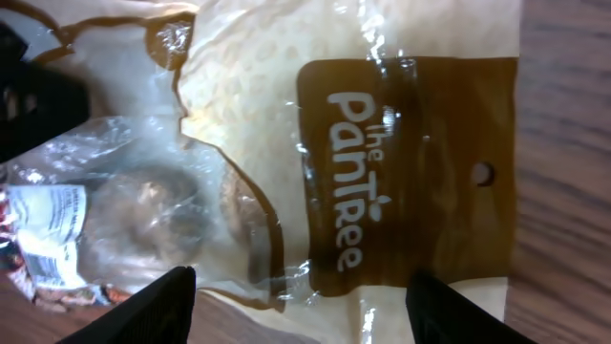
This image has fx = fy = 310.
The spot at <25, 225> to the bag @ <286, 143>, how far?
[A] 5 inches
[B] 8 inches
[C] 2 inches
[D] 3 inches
A
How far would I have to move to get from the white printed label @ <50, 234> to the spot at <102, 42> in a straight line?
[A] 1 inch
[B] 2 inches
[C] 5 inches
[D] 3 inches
D
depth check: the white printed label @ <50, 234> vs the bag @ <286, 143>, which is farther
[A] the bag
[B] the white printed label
B
